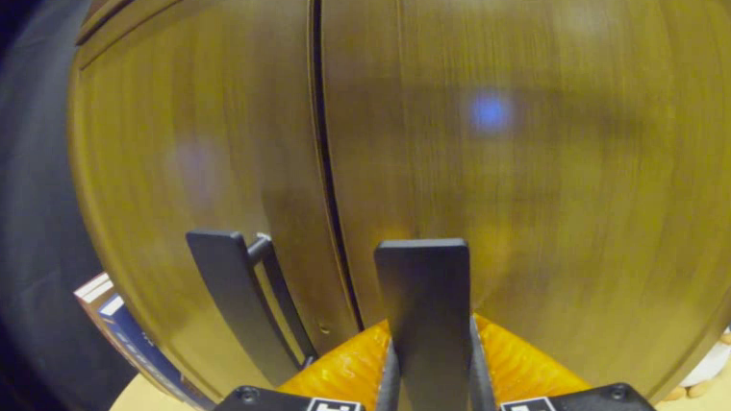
* **pixel [639, 46] depth:** 71 mm
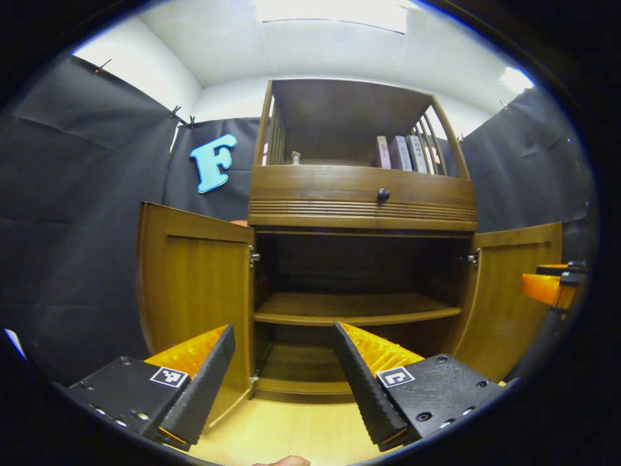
* **pixel [355, 303] depth:** 536 mm
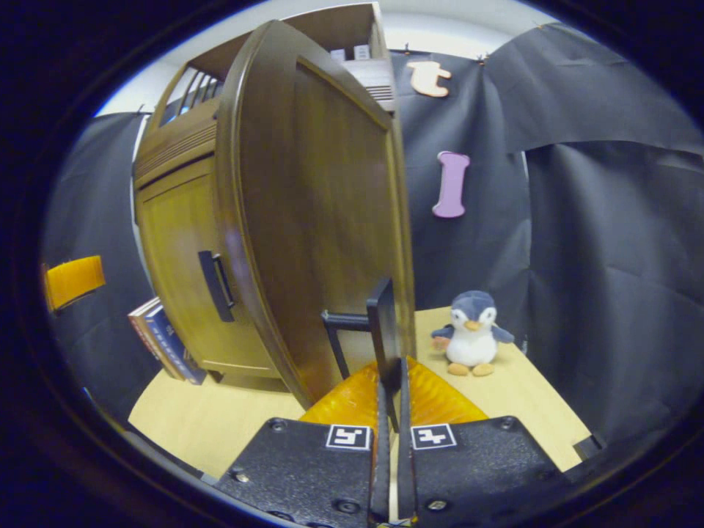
* **the toy penguin at [470, 334] depth:** 449 mm
